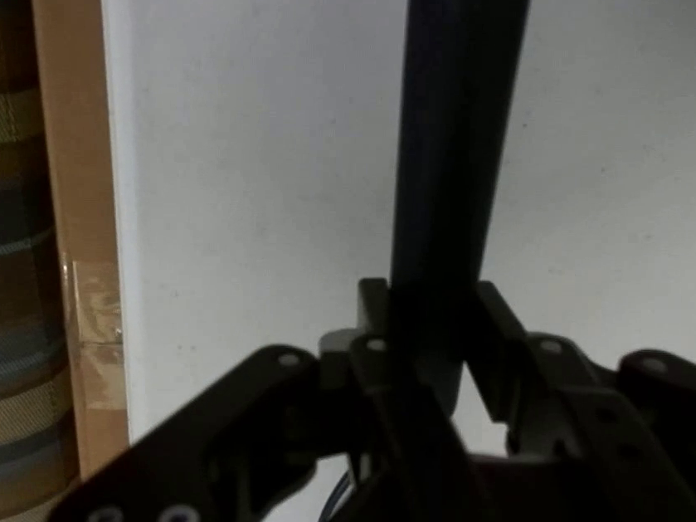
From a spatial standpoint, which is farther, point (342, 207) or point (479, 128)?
point (342, 207)

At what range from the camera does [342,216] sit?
19.0 cm

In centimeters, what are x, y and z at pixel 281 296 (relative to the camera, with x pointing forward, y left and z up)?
(20.1, 2.2, -1.2)

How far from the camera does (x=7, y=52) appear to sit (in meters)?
0.212

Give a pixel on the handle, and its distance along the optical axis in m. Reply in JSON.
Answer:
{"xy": [455, 126], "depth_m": 0.126}

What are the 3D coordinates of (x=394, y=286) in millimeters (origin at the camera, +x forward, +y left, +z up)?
(159, -12, -7)

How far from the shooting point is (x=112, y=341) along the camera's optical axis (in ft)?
0.776

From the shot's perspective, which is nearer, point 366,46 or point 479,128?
point 479,128

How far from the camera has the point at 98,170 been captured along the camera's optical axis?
20.4 cm

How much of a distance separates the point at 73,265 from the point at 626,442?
7.93 inches

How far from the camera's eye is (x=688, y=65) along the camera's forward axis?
0.616 ft

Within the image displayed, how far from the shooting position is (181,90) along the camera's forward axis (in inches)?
6.57

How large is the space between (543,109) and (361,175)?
58 millimetres

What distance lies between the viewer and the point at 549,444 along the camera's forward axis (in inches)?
4.50

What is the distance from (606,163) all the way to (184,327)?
14.7 cm

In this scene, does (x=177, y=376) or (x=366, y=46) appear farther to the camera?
(x=177, y=376)

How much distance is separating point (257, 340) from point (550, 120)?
118mm

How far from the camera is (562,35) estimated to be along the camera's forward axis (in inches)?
6.89
